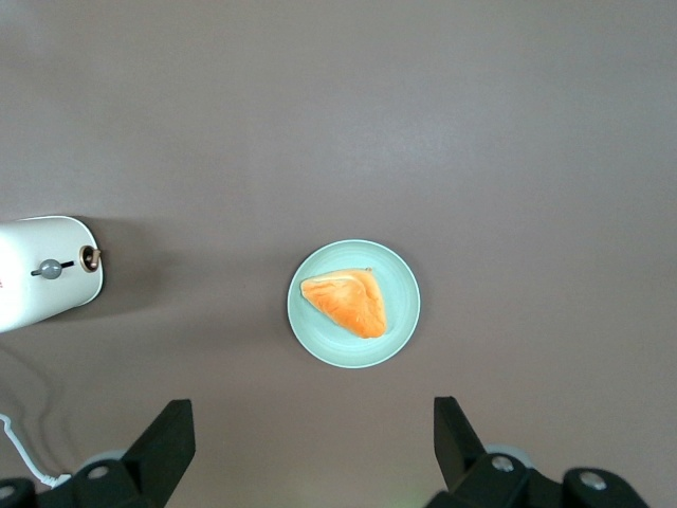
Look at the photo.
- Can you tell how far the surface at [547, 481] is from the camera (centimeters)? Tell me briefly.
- The camera is separated from the surface at [547, 481] by 9.7cm.
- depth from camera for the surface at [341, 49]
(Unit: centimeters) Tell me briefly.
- The estimated depth of the surface at [341, 49] from the camera is 58.3cm.
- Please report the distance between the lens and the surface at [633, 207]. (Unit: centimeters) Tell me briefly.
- Measured from the camera, the surface at [633, 207] is 62.4cm away.
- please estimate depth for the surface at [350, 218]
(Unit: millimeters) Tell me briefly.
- From the viewpoint of this photo, the surface at [350, 218] is 617mm away.
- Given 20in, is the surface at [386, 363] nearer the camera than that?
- No.
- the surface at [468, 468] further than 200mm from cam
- No.
